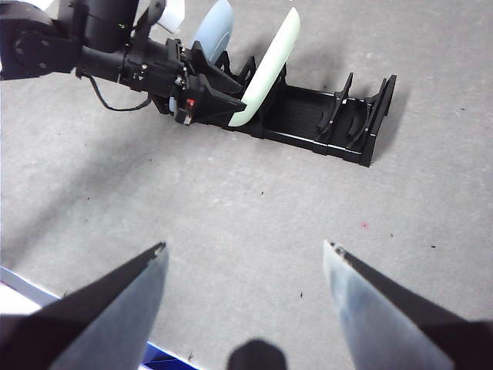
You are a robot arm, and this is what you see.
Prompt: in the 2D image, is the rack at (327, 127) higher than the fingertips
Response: yes

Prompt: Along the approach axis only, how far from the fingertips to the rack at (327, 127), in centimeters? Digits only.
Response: 42

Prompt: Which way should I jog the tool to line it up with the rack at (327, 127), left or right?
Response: right

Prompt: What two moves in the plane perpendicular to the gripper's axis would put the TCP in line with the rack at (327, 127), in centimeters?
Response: 12 right, 4 down

